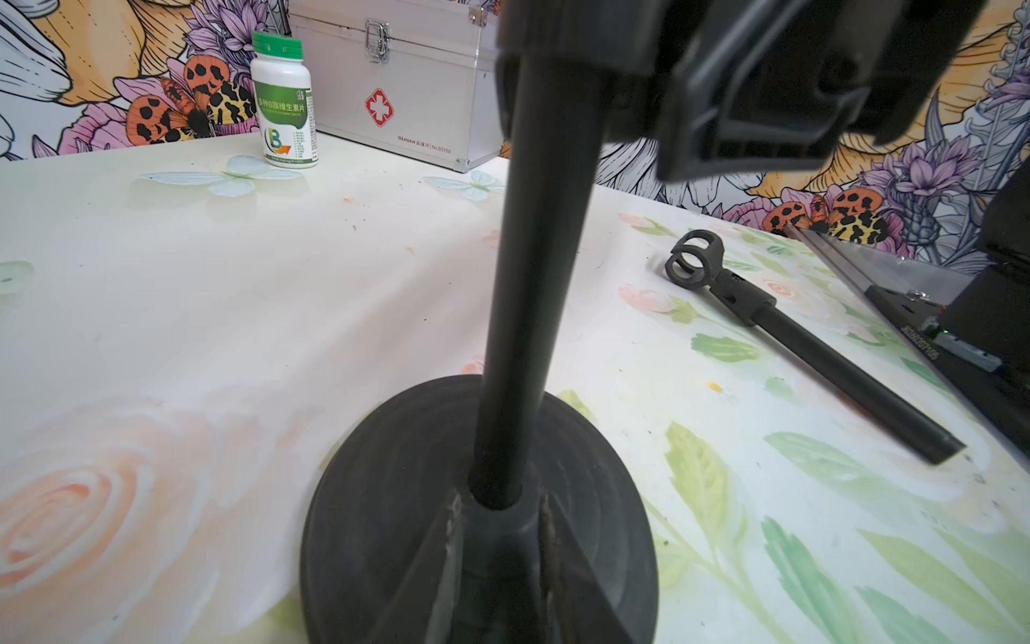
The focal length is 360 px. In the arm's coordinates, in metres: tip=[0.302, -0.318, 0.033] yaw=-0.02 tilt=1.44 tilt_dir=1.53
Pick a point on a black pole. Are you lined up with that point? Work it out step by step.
Black pole: pixel (906, 421)
Spot straight below the gripper: (496, 540)
Gap right in the picture ≈ 0.229 m
Gap up in the picture ≈ 0.081 m
Picture right, in the arm's axes = (cos(yaw), sin(yaw)) = (cos(-0.02), sin(-0.02)) = (1.000, -0.020)
Picture up, in the arm's axes = (-sin(yaw), cos(yaw)) = (0.020, 1.000)
Move = gap right · picture right + gap up · picture up = 0.229 · (1.000, -0.020) + 0.081 · (0.020, 1.000) = (0.231, 0.076) m
Target = tip + move = (0.302, -0.318) + (0.231, 0.076) = (0.533, -0.242) m
Distance to move = √(0.231² + 0.076²) = 0.243 m
Lined up (within 0.02 m)? 0.243 ≥ 0.02, so no
